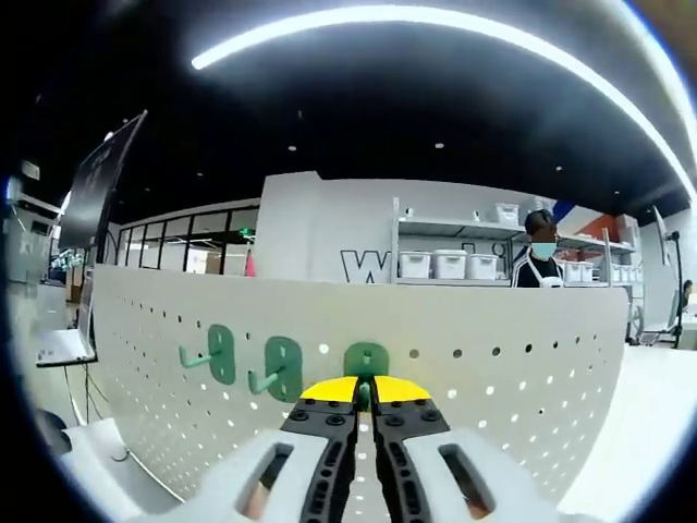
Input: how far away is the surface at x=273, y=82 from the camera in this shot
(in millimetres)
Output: approximately 1431 millimetres
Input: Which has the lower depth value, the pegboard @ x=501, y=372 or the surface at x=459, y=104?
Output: the pegboard @ x=501, y=372
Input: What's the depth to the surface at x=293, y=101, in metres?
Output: approximately 1.692 metres
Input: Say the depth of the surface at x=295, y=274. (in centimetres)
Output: approximately 253.9 centimetres
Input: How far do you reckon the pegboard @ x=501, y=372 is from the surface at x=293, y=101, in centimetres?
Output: approximately 238.1 centimetres
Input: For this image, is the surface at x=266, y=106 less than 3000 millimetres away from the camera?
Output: yes
